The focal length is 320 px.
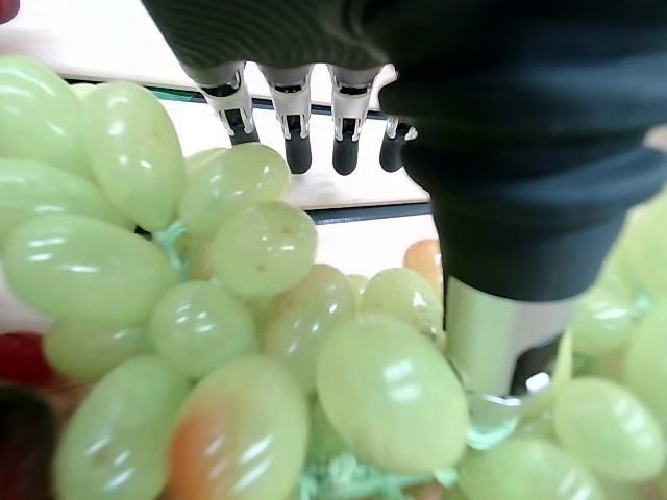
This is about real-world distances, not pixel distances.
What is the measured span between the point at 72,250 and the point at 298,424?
0.239 ft

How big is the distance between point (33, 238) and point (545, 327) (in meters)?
0.119

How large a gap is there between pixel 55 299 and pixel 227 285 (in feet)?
0.137

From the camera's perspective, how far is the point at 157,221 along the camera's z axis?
0.102 metres

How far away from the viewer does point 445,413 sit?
0.240 ft

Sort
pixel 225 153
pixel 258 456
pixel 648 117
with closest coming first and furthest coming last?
pixel 648 117 → pixel 258 456 → pixel 225 153

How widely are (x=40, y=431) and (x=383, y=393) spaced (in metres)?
0.088

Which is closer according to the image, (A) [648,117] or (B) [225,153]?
(A) [648,117]

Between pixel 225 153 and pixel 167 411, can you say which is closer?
pixel 167 411

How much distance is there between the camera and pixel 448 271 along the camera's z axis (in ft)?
0.222

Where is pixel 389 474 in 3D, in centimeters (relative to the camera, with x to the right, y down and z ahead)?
(1.2, 5.1, 8.0)

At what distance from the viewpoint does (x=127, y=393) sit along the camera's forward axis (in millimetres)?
81

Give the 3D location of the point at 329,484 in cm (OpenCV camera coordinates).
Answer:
(-0.3, 5.5, 8.3)

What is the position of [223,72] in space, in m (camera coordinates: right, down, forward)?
(-0.034, -0.057, 0.096)

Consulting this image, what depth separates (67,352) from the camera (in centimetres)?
9.5

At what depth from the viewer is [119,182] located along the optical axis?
0.311 ft

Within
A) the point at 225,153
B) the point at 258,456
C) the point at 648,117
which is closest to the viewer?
the point at 648,117

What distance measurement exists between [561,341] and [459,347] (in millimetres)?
20

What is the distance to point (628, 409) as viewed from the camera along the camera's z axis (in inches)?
3.64

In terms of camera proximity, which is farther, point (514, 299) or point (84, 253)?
point (84, 253)

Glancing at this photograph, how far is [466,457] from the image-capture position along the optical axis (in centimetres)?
9.2

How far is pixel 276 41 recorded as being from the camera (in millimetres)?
73
